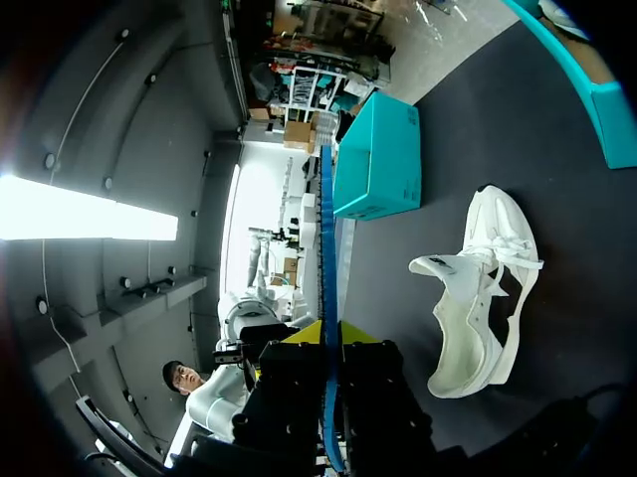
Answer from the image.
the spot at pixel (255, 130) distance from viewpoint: 4.43 metres
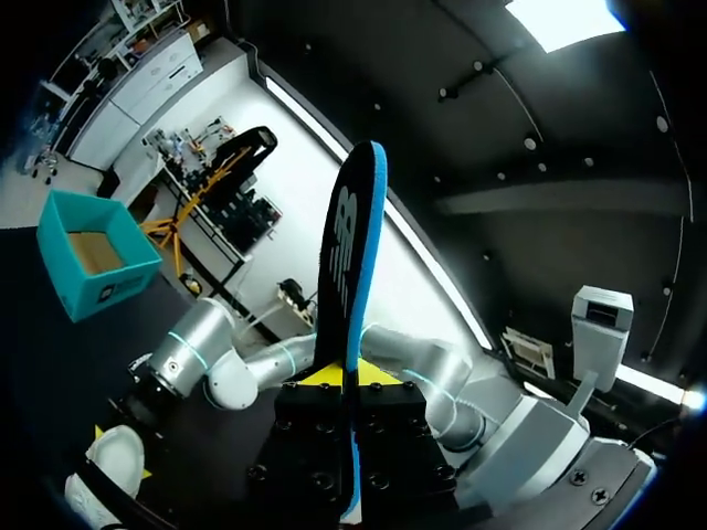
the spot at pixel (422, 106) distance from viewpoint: 2.10 metres
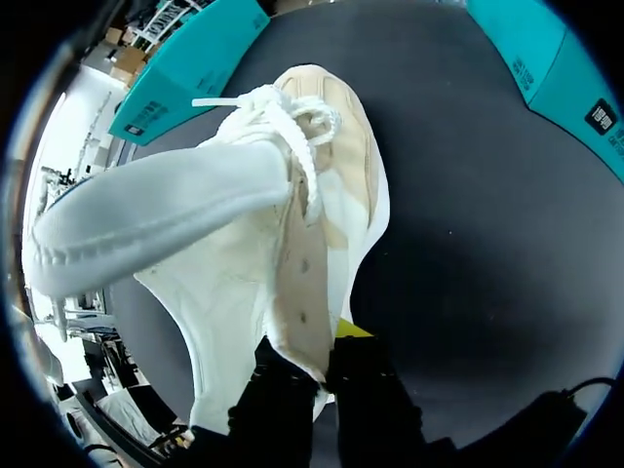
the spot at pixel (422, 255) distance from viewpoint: 0.14 metres
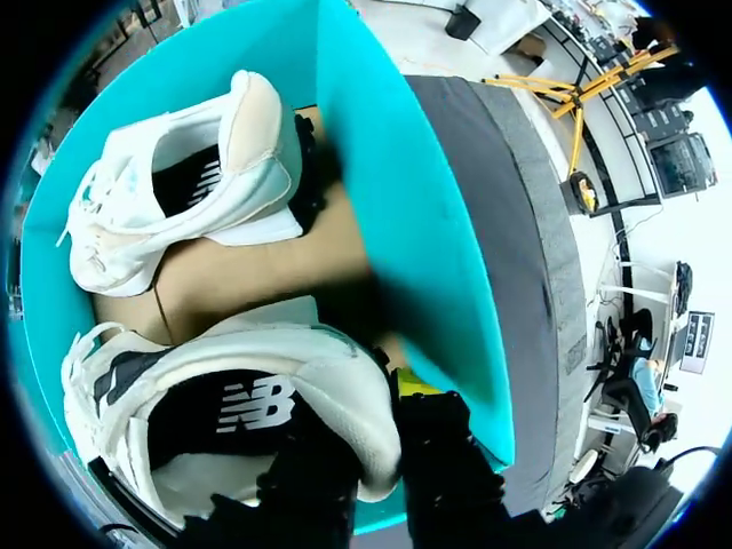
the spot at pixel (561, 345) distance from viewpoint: 0.26 metres
